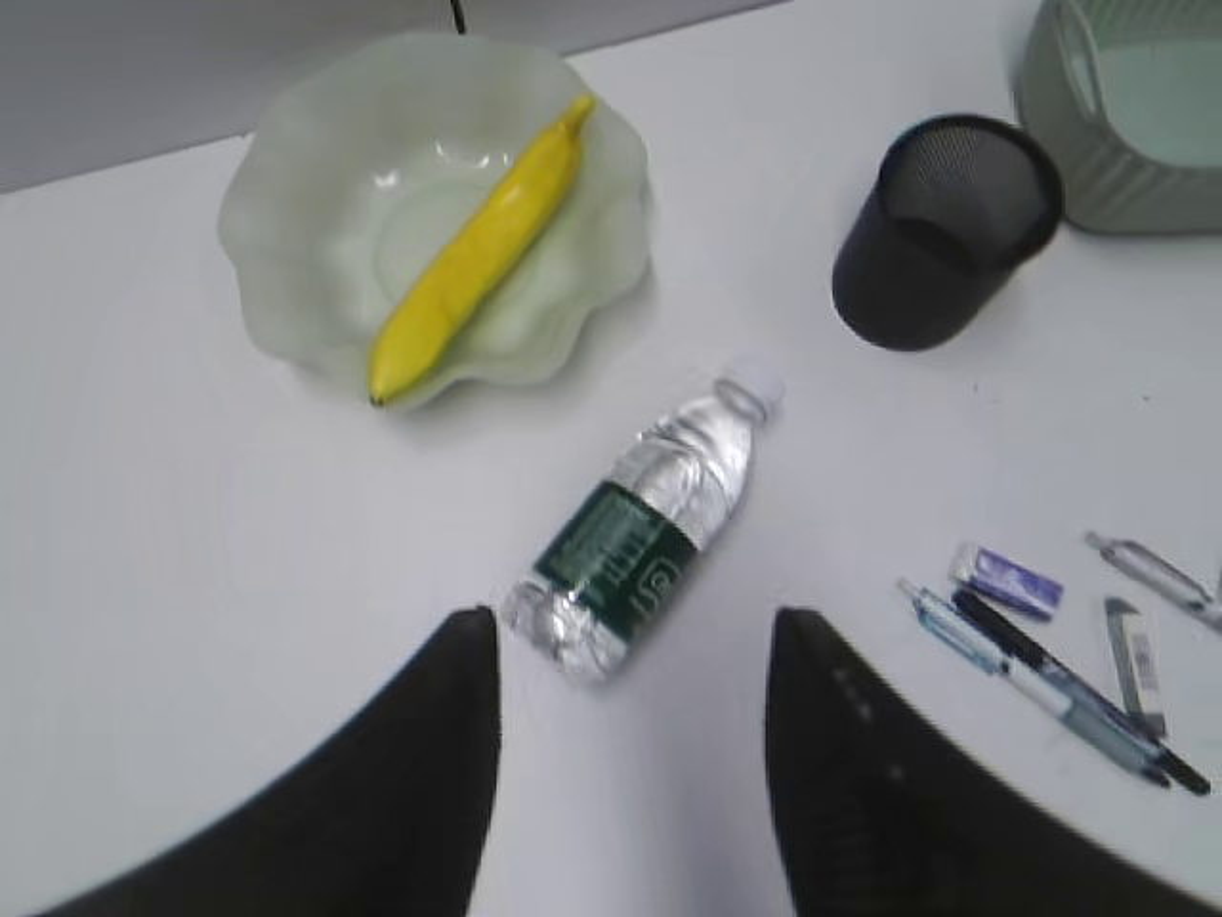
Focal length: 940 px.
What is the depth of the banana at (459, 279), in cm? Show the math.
True size ≈ 17.2 cm
Edge pixels: (369, 391), (579, 132)
Size in pixels = √((579 - 369)² + (391 - 132)²) = 333 px
Depth = focal length × true size / size in pixels = 940 × 17.2 / 333 = 48.6 cm
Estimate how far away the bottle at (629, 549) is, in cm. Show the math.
True size ≈ 17.2 cm
Edge pixels: (544, 653), (774, 374)
Size in pixels = √((774 - 544)² + (653 - 374)²) = 362 px
Depth = focal length × true size / size in pixels = 940 × 17.2 / 362 = 44.7 cm
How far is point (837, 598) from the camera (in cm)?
46.6
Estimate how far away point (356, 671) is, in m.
0.458
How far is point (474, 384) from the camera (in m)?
0.499
